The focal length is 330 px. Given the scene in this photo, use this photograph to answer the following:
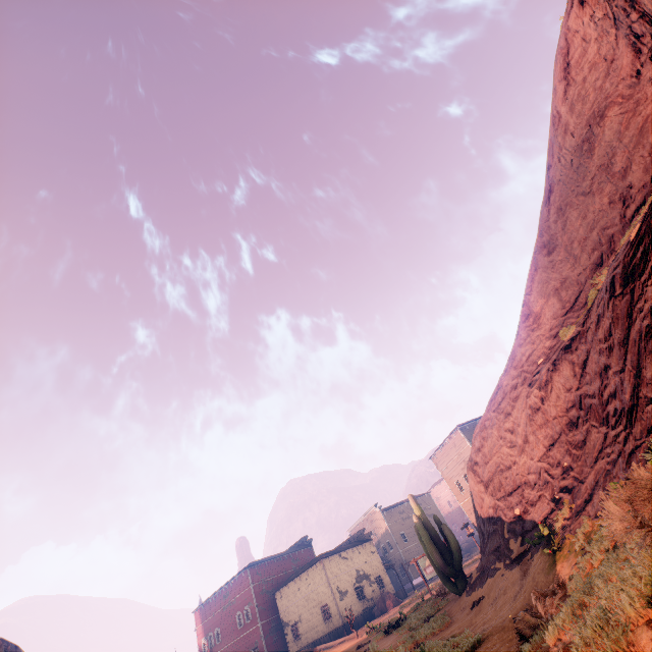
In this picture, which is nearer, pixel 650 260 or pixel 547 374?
pixel 650 260

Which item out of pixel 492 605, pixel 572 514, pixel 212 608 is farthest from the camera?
pixel 212 608

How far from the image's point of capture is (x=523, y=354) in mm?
14672

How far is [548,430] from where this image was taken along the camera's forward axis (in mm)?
10992

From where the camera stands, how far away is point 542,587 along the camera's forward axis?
708 cm

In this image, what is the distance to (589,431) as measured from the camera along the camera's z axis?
879 cm

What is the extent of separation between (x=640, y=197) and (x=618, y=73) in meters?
3.64

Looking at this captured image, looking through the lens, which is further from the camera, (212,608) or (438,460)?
(212,608)

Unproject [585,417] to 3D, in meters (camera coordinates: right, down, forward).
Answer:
(7.24, 2.55, 9.10)

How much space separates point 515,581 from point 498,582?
3.90 ft

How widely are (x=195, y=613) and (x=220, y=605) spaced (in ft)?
25.0

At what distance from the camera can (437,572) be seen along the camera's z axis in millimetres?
14258

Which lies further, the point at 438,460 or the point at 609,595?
the point at 438,460

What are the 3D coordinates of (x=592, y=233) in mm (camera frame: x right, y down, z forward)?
(9225, -3193, 11289)

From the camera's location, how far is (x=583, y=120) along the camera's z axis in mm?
10789

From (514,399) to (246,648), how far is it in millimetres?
48956

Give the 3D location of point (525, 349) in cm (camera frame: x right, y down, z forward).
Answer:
(891, 107, 1458)

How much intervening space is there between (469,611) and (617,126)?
15304mm

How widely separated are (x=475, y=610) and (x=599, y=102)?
15.9 metres

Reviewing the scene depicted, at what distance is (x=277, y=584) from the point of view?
4459 centimetres

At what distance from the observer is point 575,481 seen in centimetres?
886

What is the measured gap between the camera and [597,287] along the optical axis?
10.5m

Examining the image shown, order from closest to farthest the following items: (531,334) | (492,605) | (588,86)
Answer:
(492,605) < (588,86) < (531,334)
